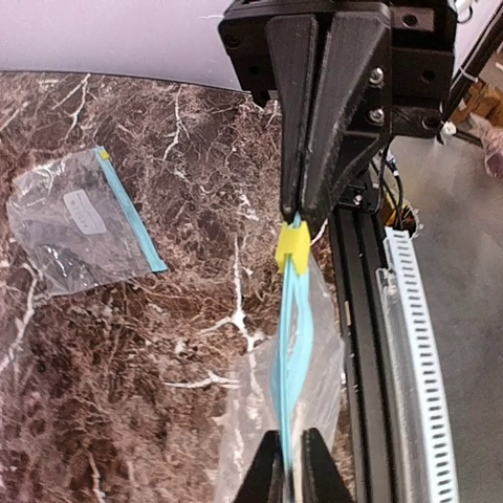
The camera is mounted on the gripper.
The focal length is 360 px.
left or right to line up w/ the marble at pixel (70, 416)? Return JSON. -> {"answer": "left"}
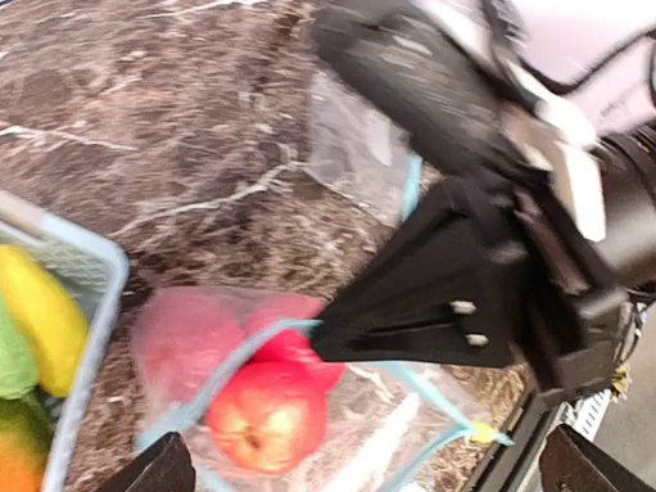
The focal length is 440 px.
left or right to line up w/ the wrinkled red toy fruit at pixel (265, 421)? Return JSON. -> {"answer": "left"}
